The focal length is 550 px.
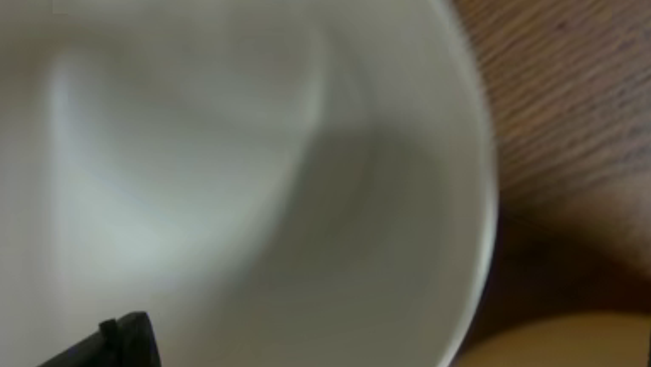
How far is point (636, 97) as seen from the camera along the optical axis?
150 millimetres

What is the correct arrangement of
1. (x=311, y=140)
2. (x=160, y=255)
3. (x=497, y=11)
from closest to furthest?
(x=497, y=11) → (x=311, y=140) → (x=160, y=255)

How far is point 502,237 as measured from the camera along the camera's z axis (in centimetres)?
17.6

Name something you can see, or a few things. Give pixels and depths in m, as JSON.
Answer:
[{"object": "cream bowl", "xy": [158, 126], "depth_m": 0.200}]

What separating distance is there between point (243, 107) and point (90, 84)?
0.058 metres

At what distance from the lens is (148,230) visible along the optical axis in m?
0.215

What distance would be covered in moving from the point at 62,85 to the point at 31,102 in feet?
0.045

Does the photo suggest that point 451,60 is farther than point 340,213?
No

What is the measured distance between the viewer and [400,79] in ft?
0.555

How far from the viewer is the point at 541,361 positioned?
15.1 cm

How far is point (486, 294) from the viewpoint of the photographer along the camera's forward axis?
0.606 feet

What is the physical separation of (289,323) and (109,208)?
0.271ft

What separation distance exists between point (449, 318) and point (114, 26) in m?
0.147

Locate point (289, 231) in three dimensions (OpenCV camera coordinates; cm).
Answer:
(-1.2, 1.7, 19.9)

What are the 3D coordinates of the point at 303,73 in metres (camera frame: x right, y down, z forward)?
(-0.007, -0.036, 0.179)

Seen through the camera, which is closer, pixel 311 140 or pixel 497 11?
pixel 497 11

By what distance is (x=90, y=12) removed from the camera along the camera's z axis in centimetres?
19.5

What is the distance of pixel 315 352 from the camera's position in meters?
0.172
